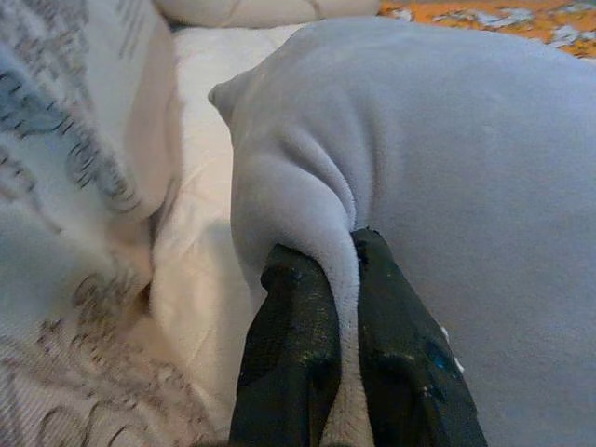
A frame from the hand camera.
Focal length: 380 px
Q1. What is the distance between the camera and the point at (223, 364)? Roughly is fine.
A1. approximately 33 cm

Q2. Need depth of the point at (478, 261) from the camera. Roughly is fine.
A2. approximately 10 cm

Q3. What's the depth to the point at (581, 233)? Roughly is fine.
A3. approximately 9 cm

Q4. is the point at (124, 183) further away than 20 cm from cam
Reply YES or NO.
A4. YES

